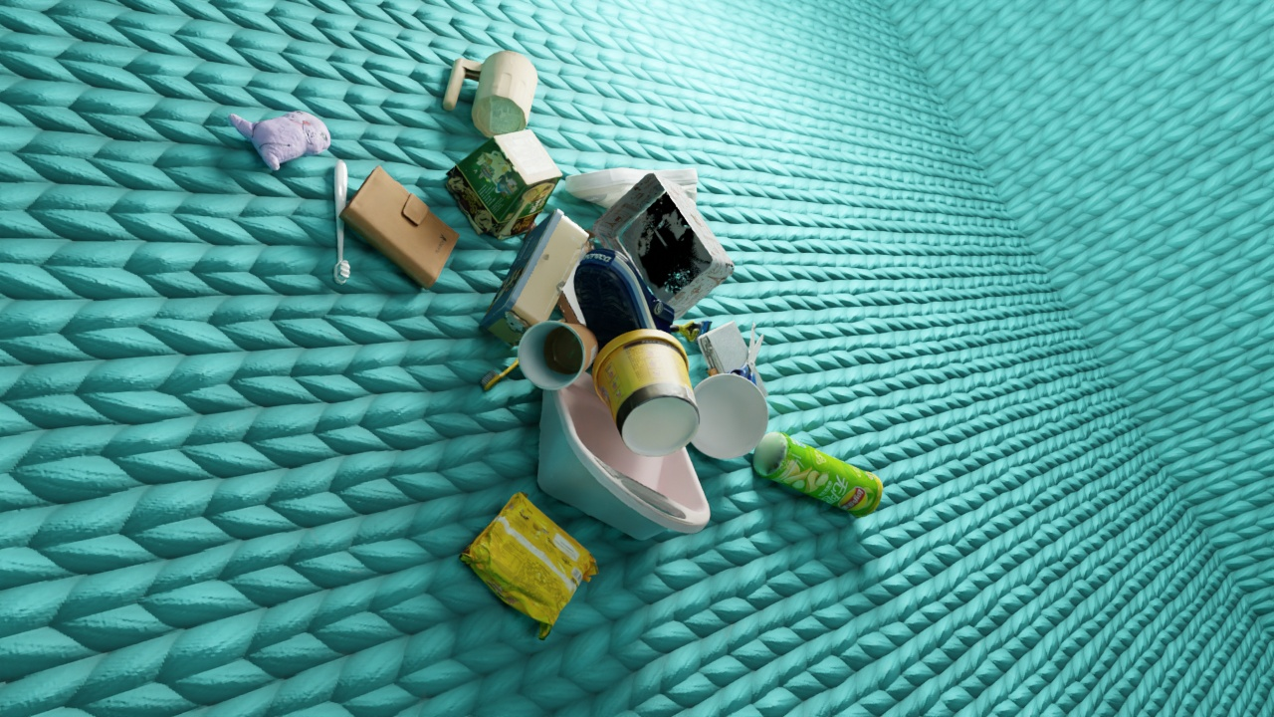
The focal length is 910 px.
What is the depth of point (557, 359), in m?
1.040
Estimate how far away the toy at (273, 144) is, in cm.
104.5
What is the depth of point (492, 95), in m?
1.269
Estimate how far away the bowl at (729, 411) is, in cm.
128.2
